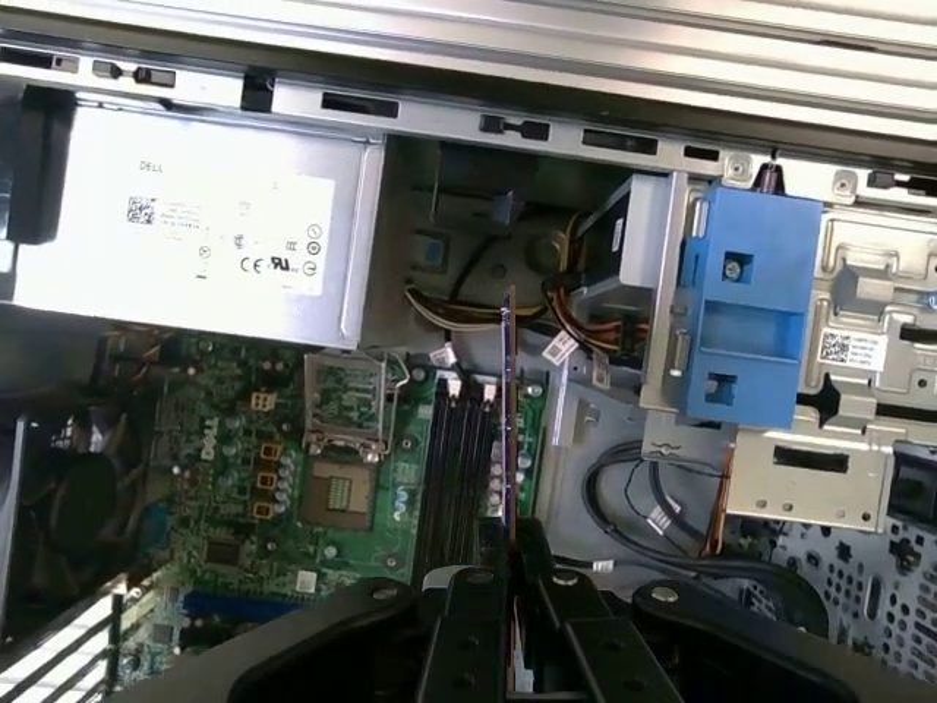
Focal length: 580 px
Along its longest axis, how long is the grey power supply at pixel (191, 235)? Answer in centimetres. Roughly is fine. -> Roughly 11 centimetres at its longest.
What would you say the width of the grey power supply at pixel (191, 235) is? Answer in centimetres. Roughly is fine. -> I'd say 8 centimetres.
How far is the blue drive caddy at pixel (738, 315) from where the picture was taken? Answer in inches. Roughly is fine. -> 8 inches from the camera.
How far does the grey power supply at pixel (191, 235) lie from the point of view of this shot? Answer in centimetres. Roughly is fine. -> Roughly 21 centimetres from the viewpoint.
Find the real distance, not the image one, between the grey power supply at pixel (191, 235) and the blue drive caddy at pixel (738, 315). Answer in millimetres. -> About 202 millimetres, straight-line.
